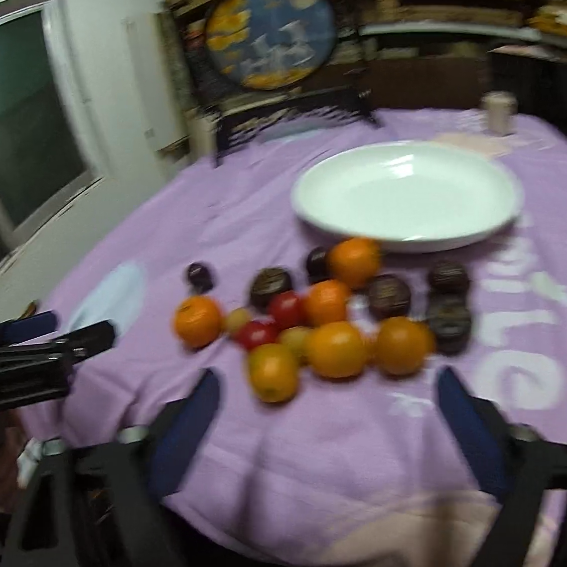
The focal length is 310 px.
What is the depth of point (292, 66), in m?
0.560
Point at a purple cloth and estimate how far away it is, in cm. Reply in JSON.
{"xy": [363, 455], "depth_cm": 14.8}
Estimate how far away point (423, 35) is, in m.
0.964
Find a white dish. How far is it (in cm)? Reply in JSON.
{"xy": [415, 196], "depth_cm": 34.3}
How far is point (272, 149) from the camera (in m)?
0.615
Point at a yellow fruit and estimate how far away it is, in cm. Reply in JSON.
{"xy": [273, 369], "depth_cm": 17.5}
